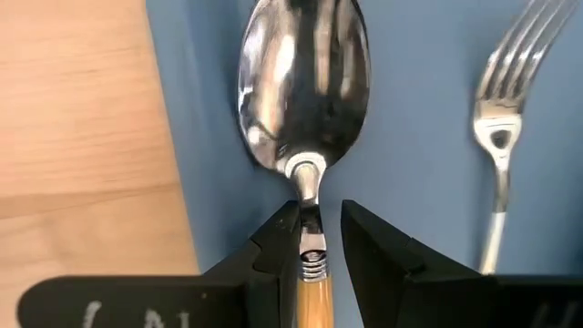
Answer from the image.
Along the hand's own axes, what displacement gets it to the spoon @ (304,65) in mm? -> Shift 7 millimetres left, 54 millimetres up and 1 millimetre back.
what's the in-plane offset to the fork @ (515,59) from the tool tip's line
I need it in mm. -> The offset is 70 millimetres right and 56 millimetres up.
Determine if the end effector, advanced 30 millimetres along its pointing direction, would still be short of the fork @ (515,59). -> No
